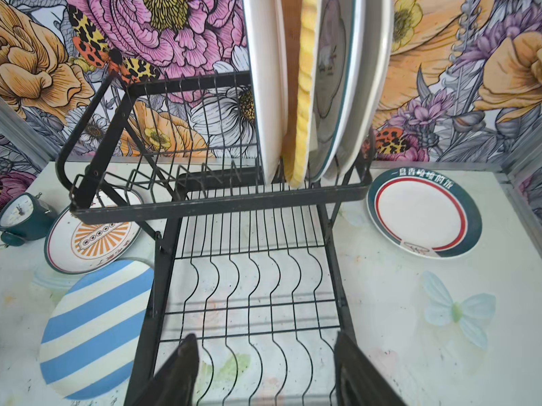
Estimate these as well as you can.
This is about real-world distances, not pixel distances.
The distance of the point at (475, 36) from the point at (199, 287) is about 59 centimeters.
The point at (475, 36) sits 37 centimeters from the camera.
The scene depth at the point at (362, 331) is 35 centimeters.
